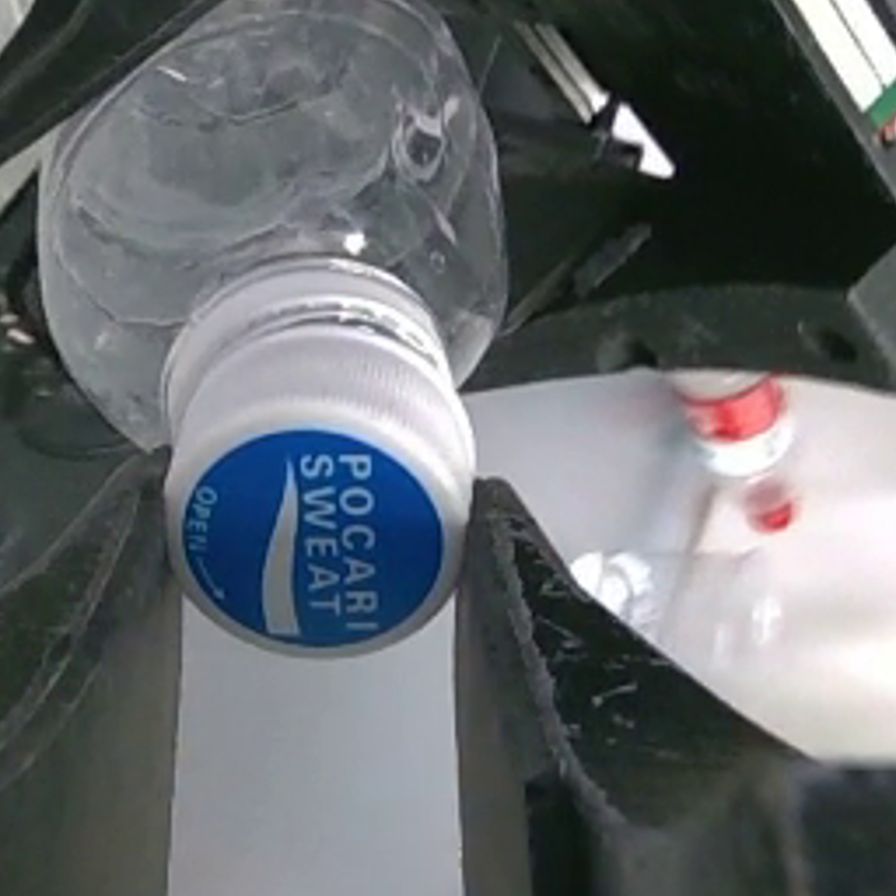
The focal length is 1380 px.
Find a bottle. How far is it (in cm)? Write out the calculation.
Pixel: (267, 218)
Edges: (53, 333), (506, 288)
Size in pixels = sqrt((506 - 53)^2 + (333 - 288)^2) = 455 px
Physical size ≈ 5.9 cm
Depth = focal length * physical size / size in pixels = 1380 * 5.9 / 455 = 17.9 cm
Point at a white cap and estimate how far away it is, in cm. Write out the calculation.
Pixel: (320, 435)
Edges: (173, 458), (474, 458)
Size in pixels = 474 - 173 = 301 px
Physical size ≈ 2.9 cm
Depth = focal length * physical size / size in pixels = 1380 * 2.9 / 301 = 13.3 cm
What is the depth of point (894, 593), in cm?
101.3
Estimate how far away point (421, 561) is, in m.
0.128
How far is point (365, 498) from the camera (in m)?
0.127
